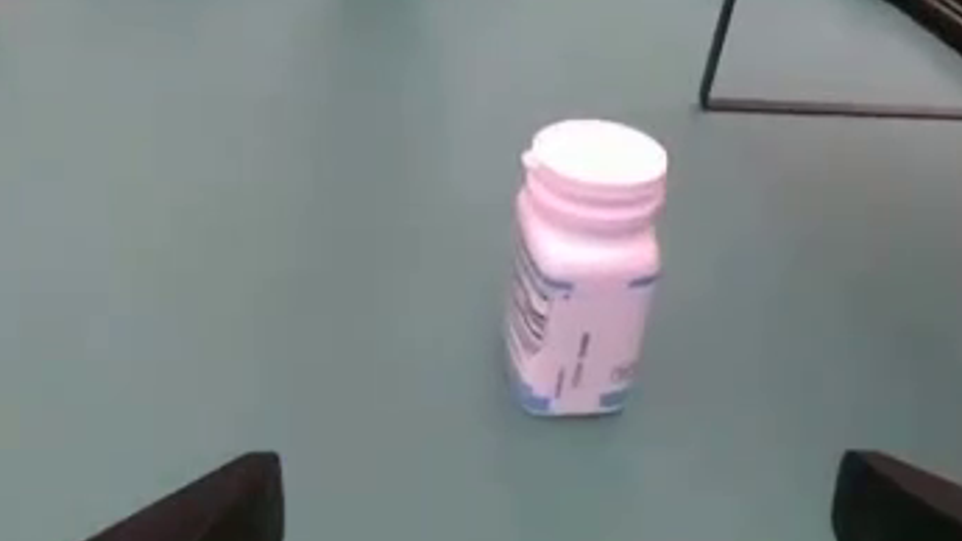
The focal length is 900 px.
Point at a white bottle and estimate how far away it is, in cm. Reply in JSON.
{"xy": [592, 188], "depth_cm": 24.5}
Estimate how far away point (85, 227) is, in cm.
34.5
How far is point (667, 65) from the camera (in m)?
0.510
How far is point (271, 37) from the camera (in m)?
0.489
